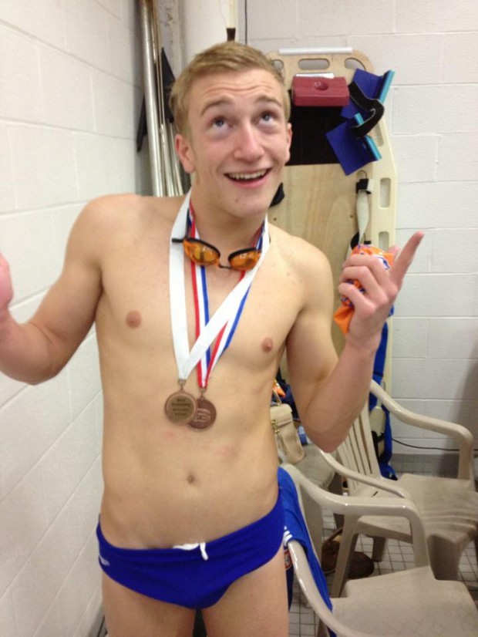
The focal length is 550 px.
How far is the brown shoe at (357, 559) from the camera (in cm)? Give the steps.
Opposite edges: (321, 563), (373, 563)
Real span across the view ≈ 21.9 cm
Apparent span = 373 − 321 = 52 px
Distance = focal length × real span ÷ apparent span = 550 × 21.9 ÷ 52 = 231.6 cm
